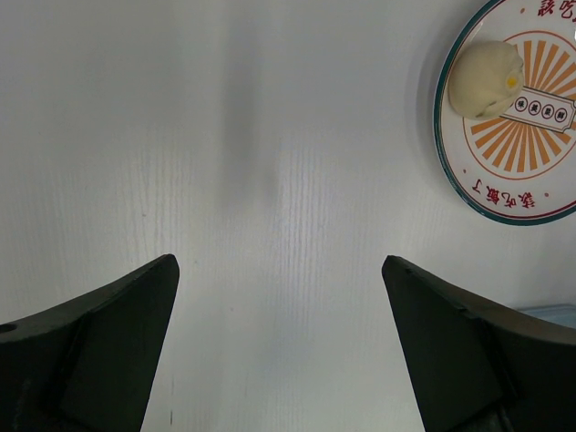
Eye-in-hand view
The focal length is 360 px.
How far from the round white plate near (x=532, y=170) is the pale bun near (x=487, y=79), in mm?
That's roughly 118 millimeters.
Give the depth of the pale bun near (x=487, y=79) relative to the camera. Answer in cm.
Somewhere near 25.9 centimeters.
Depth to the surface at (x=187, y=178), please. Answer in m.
It's 0.284 meters away.
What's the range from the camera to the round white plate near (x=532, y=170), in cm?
The depth is 32.4 centimeters.
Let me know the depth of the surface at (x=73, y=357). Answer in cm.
7.5 centimeters from the camera.
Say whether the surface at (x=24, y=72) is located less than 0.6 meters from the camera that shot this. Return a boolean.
True
